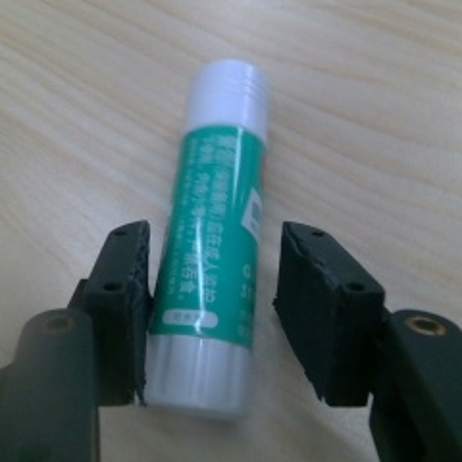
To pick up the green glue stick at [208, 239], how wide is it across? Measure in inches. About 0.8 inches.
